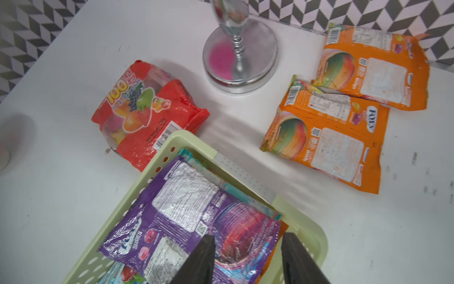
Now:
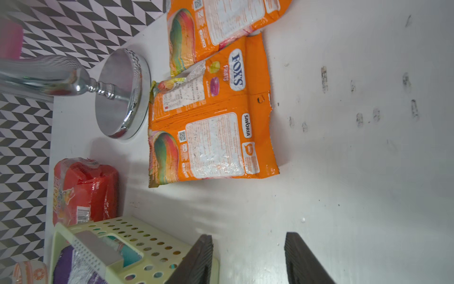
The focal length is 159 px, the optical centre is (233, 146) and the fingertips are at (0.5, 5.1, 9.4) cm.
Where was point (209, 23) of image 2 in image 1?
[365, 79]
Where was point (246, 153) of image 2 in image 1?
[359, 171]
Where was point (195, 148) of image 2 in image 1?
[326, 146]
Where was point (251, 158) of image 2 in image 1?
[360, 175]
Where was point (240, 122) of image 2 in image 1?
[364, 151]
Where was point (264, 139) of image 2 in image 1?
[373, 169]
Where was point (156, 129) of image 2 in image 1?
[293, 112]
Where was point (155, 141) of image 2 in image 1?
[287, 120]
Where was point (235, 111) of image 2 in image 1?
[364, 143]
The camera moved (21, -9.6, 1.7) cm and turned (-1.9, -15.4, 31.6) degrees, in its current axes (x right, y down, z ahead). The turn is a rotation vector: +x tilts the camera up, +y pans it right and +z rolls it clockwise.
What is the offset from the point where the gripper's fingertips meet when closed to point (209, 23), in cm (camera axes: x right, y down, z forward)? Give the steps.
In image 1: (365, 79)
Lens distortion: small
Without the rotation = (365, 79) rotated by (1.9, 15.4, -31.6) degrees = (379, -39)
Parallax in x = 379 - 209 = 170 px
Pixels from centre = 379 - 233 = 146 px
Depth = (focal length · move right - pixels from centre · move ahead) / parallax = (159 · 21 - 146 · 1.7) / 170 = (3339 - 248.2) / 170 = 3090.8 / 170 = 18.2 cm
Right of the camera ≈ -2.7 cm
Down from the camera ≈ -13.2 cm
From the fingertips = (right, down, depth) - fingertips = (-2.7, -13.2, 18.2) - (0.5, 5.1, 9.4) = (-3.2, -18.3, 8.8) cm
Is that point where the fingertips would close? no
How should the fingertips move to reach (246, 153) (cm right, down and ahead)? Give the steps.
In image 1: (359, 171)
Lens distortion: small
Without the rotation = (359, 171) rotated by (1.9, 15.4, -31.6) degrees = (439, 66)
Parallax in x = 439 - 246 = 193 px
Pixels from centre = 439 - 233 = 206 px
Depth = (focal length · move right - pixels from centre · move ahead) / parallax = (159 · 21 - 206 · 1.7) / 193 = (3339 - 350.2) / 193 = 2988.8 / 193 = 15.5 cm
Right of the camera = (x - centre x) · depth / focal length = (246 - 233) · 15.5 / 159 = 1.3 cm
Down from the camera = (y - centre y) · depth / focal length = (153 - 146) · 15.5 / 159 = 0.7 cm
From the fingertips = (right, down, depth) - fingertips = (1.3, 0.7, 15.5) - (0.5, 5.1, 9.4) = (0.8, -4.4, 6.1) cm
Is that point where the fingertips would close? no
